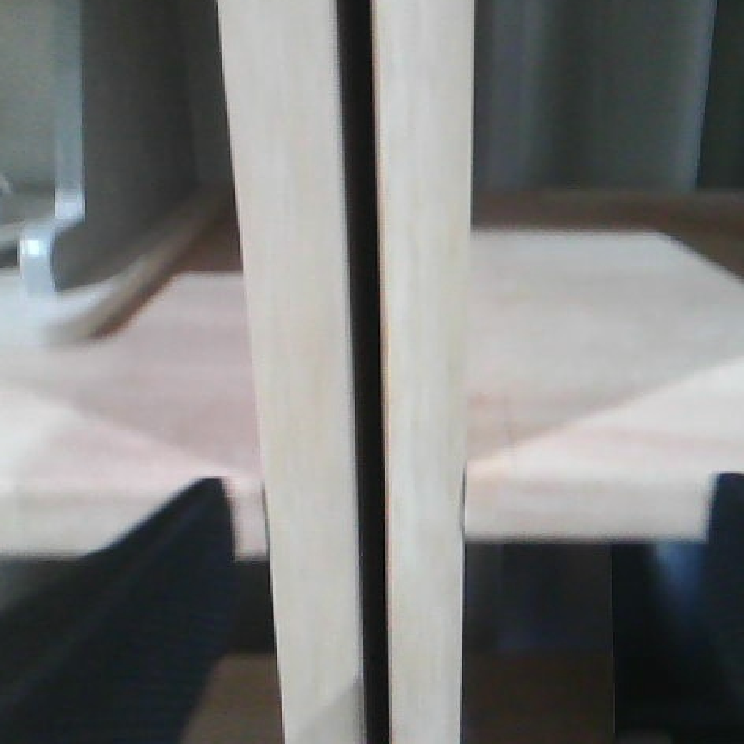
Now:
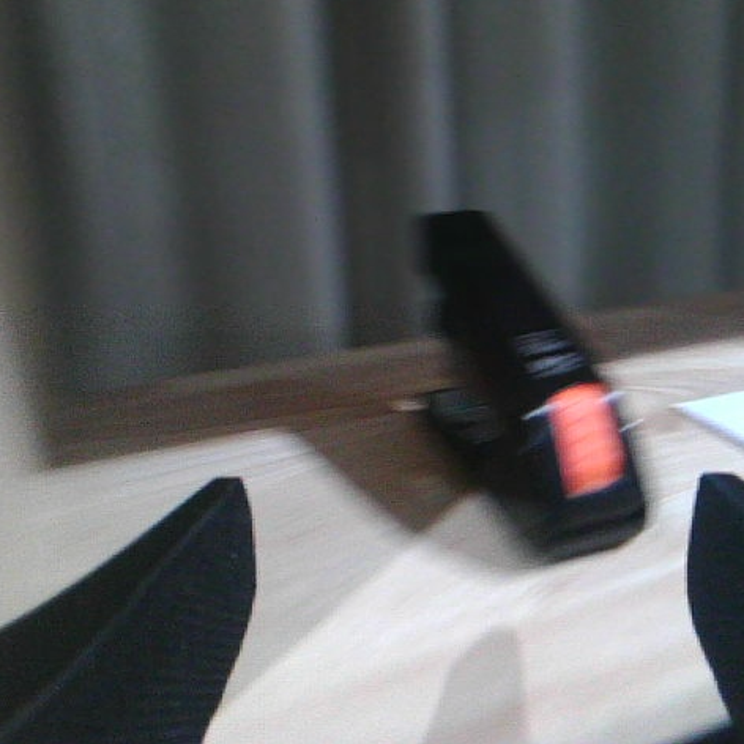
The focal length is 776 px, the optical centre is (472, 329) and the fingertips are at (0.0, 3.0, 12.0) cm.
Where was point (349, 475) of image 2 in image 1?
[739, 273]
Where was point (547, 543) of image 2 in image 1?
out of view
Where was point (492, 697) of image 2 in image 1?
out of view
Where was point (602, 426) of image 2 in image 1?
out of view
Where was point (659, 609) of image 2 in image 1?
out of view
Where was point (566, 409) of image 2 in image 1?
out of view
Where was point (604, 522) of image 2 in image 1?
out of view
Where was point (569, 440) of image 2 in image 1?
out of view
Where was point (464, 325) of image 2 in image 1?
out of view
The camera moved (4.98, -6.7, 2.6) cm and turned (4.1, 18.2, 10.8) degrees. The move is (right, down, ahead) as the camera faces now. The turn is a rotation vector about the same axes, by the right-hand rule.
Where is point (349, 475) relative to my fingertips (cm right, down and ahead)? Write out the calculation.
In image 1: (739, 273)
Lens distortion: small
With the camera's turn undone = (739, 273) rotated by (-4.1, -18.2, -10.8) degrees = (474, 307)
Parallax in y = 307 - 475 = -168 px
Pixels from centre = 307 - 329 = -22 px
Depth = (focal length * move down - pixels from centre * move ahead) / parallax = (776 * (-6.7) - (-22) * 2.6) / (-168) = (-5199.2 - (-57.2)) / (-168) = -5142 / (-168) = 30.6 cm
Right of the camera = (x - centre x) * depth / focal length = (349 - 472) * 30.6 / 776 = -4.9 cm
Down from the camera = (y - centre y) * depth / focal length = (475 - 329) * 30.6 / 776 = 5.8 cm
Offset = (right, down, depth) - fingertips = (-4.9, 5.8, 30.6) - (0.0, 3.0, 12.0) = (-4.9, 2.8, 18.6) cm
Between the fingers? no
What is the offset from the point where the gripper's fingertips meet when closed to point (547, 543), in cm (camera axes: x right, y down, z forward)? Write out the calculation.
In image 1: out of view, so can't triangulate
Depth: about 23.6 cm
Right of the camera = (x - centre x) * depth / focal length = (547 - 472) * 23.6 / 776 = 2.3 cm
Down from the camera = (y - centre y) * depth / focal length = (543 - 329) * 23.6 / 776 = 6.5 cm
Offset = (right, down, depth) - fingertips = (2.3, 6.5, 23.6) - (0.0, 3.0, 12.0) = (2.3, 3.5, 11.6) cm
Between the fingers? no
